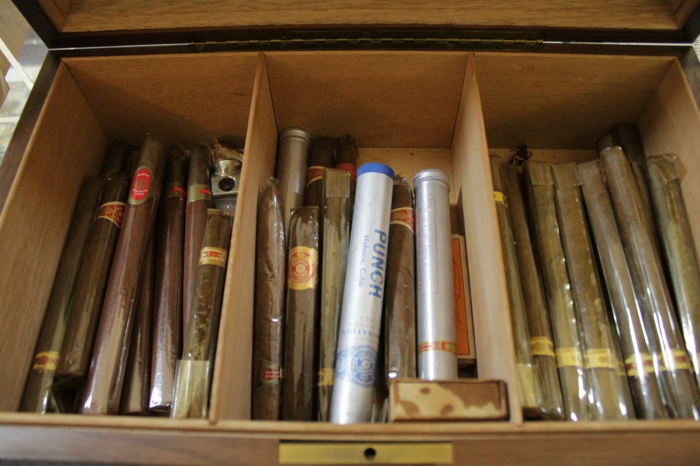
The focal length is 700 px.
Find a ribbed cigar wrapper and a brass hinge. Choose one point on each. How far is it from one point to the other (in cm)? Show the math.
Ribbed cigar wrapper: at (124, 283), depth ≈ 41.2 cm
Brass hinge: at (374, 41), depth ≈ 44.4 cm
Gap across the image ≈ 21.1 cm
Depth gap = 44.4 - 41.2 = 3.2 cm
Straight-line distance = sqrt(gap across the image^2 + depth gap^2) = sqrt(21.1^2 + 3.2^2) = 21.3 cm
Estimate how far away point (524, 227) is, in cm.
43.0
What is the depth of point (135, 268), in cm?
42.0
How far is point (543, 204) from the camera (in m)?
0.433
